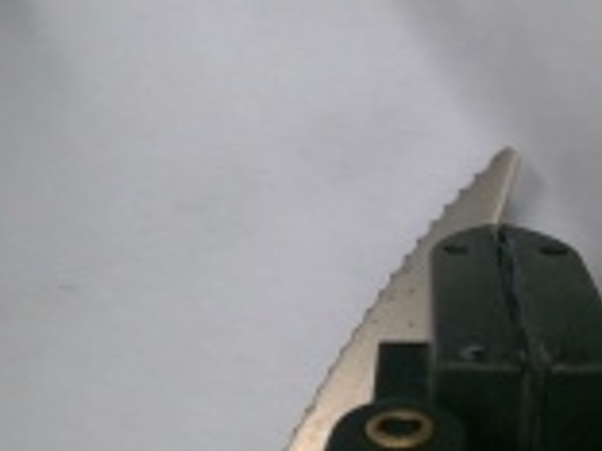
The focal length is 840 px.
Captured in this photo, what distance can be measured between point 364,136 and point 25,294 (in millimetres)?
57

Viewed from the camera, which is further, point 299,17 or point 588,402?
point 299,17

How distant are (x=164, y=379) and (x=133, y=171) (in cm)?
3.5

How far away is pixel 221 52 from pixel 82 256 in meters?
0.040

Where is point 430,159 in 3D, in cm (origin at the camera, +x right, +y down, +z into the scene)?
(2.0, -1.0, 12.5)

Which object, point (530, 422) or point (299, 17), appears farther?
point (299, 17)

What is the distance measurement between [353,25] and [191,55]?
2.8 centimetres

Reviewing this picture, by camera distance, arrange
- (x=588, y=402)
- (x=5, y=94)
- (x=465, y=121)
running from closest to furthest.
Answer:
1. (x=588, y=402)
2. (x=465, y=121)
3. (x=5, y=94)

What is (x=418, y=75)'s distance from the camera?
0.132 metres

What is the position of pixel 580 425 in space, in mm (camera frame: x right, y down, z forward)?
(24, 17, 68)

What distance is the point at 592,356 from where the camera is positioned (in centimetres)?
6.9

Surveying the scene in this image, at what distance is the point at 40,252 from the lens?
0.445 feet

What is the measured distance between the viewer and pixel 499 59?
12.9 cm

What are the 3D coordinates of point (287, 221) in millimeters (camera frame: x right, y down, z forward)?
(-2, -1, 127)

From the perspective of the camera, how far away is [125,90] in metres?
0.145

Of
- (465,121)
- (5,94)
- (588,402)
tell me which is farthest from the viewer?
(5,94)

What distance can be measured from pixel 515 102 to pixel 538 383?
67 millimetres

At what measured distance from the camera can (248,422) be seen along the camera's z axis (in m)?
0.116

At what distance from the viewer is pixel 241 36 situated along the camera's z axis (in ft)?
0.472

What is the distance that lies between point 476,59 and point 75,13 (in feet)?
0.238

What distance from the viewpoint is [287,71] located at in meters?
0.138

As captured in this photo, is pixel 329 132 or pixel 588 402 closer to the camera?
pixel 588 402

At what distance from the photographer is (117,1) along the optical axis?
15.4cm
